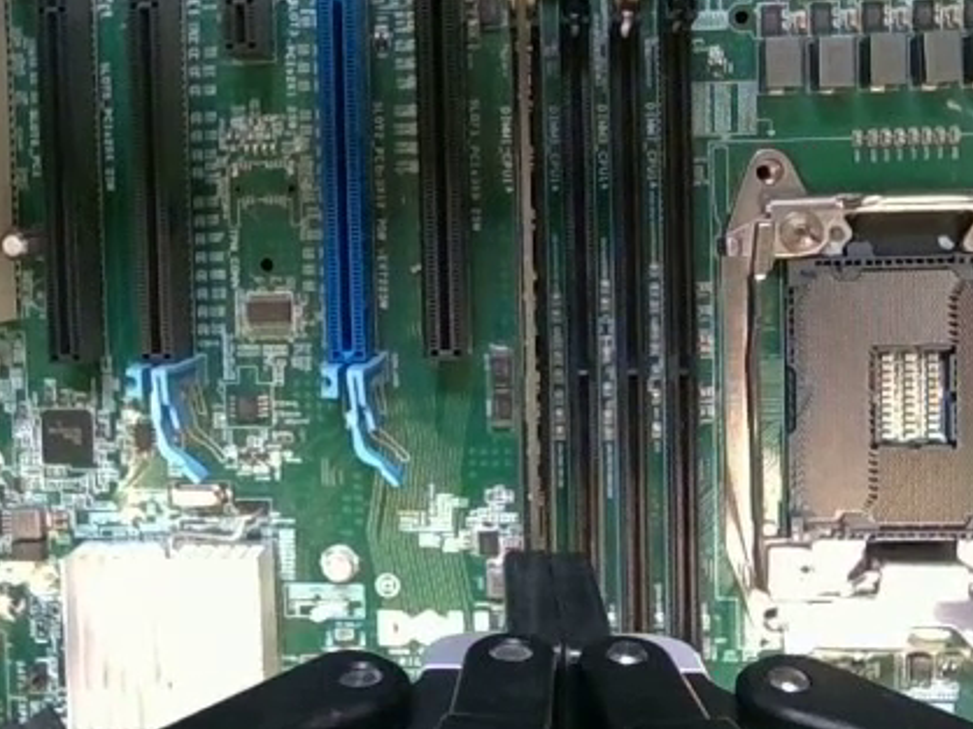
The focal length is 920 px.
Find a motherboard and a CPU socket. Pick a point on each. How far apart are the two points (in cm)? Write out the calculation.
Motherboard: pixel (289, 248), depth ≈ 20.1 cm
CPU socket: pixel (908, 387), depth ≈ 18.9 cm
Difference across the image ≈ 13.4 cm
Depth difference = 20.1 − 18.9 = 1.2 cm
Total distance = √(difference across the image² + depth difference²) = √(13.4² + 1.2²) = 13.5 cm
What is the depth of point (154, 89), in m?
0.193
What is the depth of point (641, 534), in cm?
19.4
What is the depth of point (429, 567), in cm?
20.0
